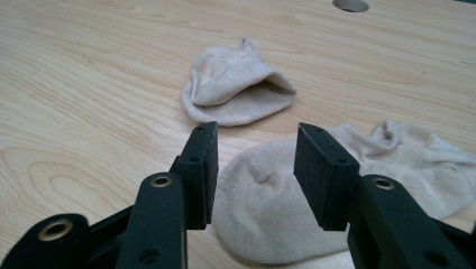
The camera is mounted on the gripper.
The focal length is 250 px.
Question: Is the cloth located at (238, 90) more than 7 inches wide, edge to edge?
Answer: No.

